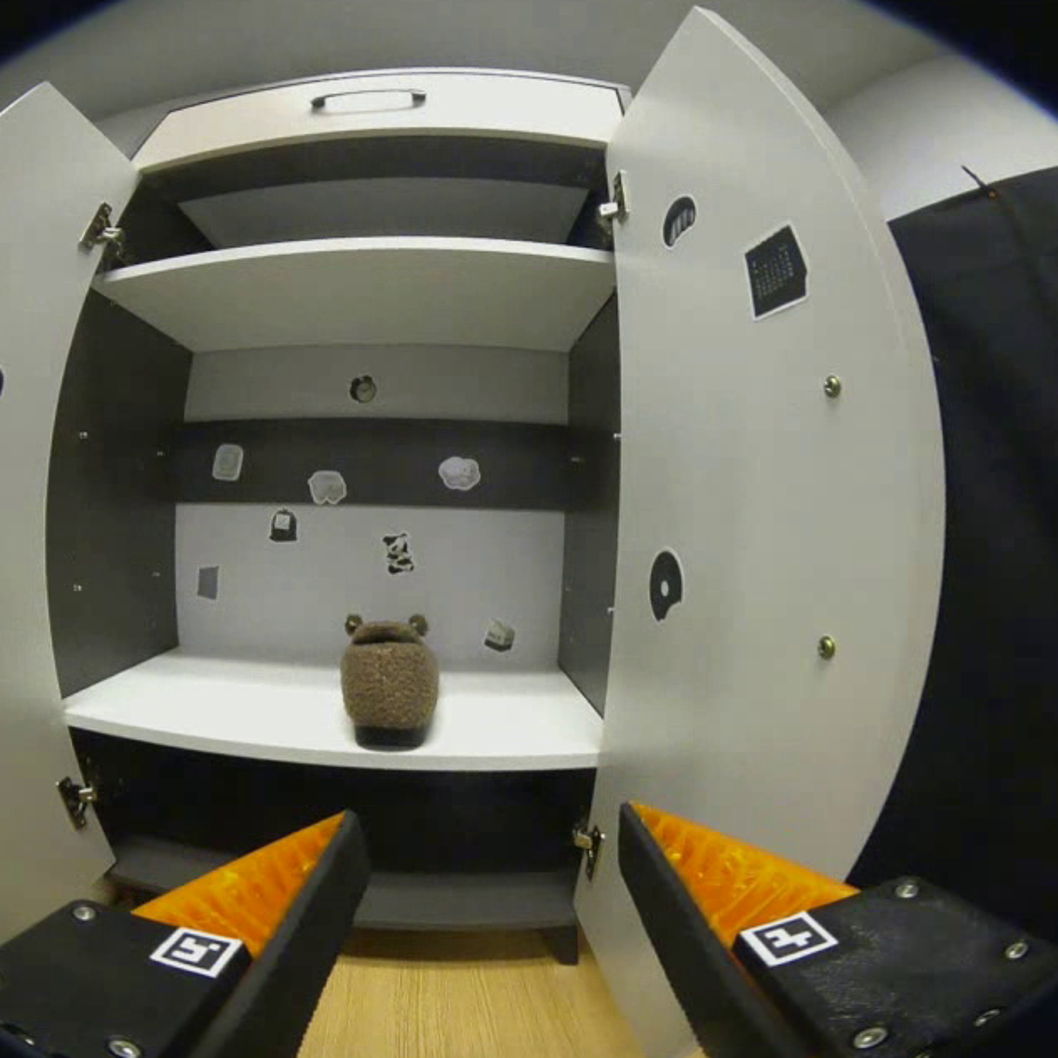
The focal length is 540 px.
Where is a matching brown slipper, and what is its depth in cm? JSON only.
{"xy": [389, 685], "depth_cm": 38.8}
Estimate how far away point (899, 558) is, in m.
0.131
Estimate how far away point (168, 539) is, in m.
0.623
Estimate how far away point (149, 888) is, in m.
0.354
